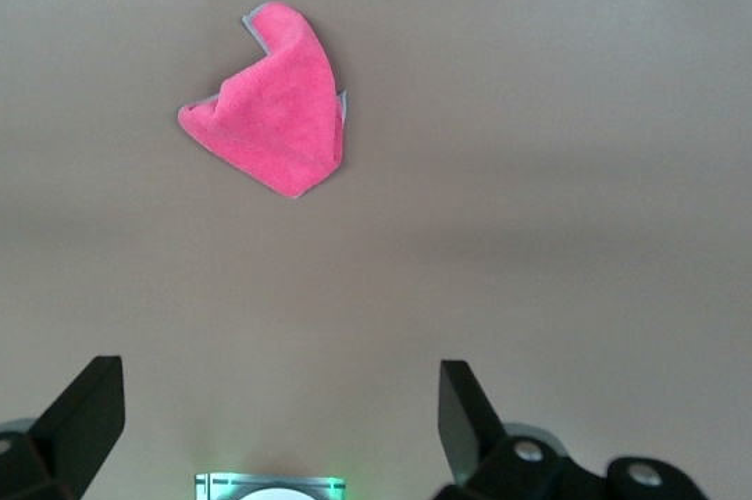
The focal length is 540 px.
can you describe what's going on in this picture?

a crumpled cloth is lying on a plain, light greyish surface. two dark gripper fingers poke in from the bottom corners, with nothing held between them. at the bottom edge there's part of a clear-looking thing with a greenish glow and a white rounded shape.

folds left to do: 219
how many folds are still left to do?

219 folds

you're the gripper. is the towel at pixel (270,104) less than 23 cm from your fingertips? Return JSON.

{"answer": false}

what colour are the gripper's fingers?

black

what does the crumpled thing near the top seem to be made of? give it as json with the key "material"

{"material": "soft, fuzzy fabric"}

